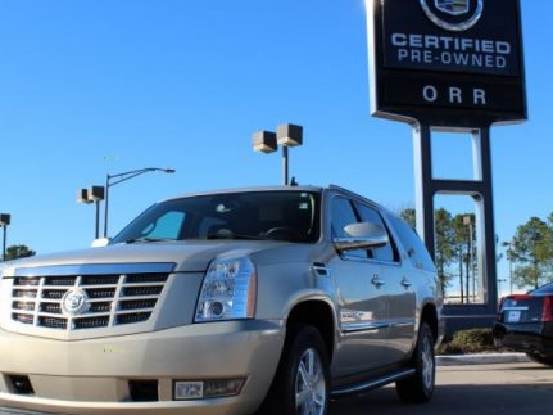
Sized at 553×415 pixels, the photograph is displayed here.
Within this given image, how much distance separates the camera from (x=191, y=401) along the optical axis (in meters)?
4.42

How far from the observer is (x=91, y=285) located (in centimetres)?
464

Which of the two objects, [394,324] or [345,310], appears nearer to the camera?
[345,310]

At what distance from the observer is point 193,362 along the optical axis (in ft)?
14.3

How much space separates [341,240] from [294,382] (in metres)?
1.43

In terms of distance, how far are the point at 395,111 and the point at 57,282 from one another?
14.1 metres

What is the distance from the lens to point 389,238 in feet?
25.1

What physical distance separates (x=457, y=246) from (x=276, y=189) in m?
61.7

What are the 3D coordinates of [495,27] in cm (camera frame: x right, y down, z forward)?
(537, -440, 1911)

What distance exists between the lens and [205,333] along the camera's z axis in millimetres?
4421

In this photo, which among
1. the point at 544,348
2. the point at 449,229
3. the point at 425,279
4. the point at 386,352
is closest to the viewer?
the point at 386,352

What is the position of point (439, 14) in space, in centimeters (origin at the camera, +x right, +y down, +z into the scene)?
(388, -459, 1859)

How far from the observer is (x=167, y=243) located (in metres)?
5.37

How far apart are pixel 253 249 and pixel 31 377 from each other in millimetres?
1564

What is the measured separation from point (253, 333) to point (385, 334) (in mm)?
2487

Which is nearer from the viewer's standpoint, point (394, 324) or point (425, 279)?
point (394, 324)

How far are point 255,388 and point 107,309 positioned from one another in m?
1.00

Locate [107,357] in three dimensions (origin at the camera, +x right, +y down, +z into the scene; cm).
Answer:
(-97, 86, 443)

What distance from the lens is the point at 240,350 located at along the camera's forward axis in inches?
175

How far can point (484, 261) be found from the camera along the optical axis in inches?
746

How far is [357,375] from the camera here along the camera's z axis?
6239mm

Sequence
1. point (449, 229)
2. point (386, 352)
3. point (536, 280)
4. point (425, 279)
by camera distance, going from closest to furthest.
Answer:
point (386, 352), point (425, 279), point (449, 229), point (536, 280)

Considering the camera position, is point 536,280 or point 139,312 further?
point 536,280
